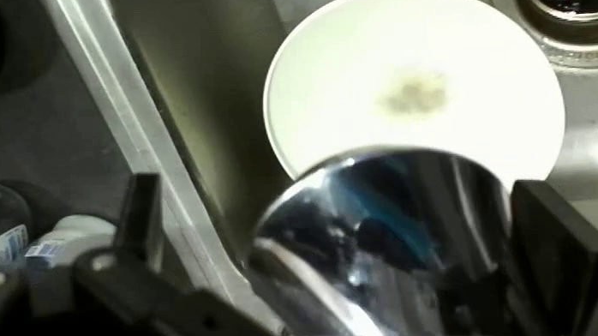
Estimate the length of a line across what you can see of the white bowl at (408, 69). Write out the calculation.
Real span ≈ 16.7 cm
Opposite edges: (267, 78), (560, 91)
Apparent span = √((560 - 267)² + (91 - 78)²) = 293 px
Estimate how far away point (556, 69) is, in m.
0.417
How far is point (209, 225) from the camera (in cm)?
41.3
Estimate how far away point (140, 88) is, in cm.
36.8
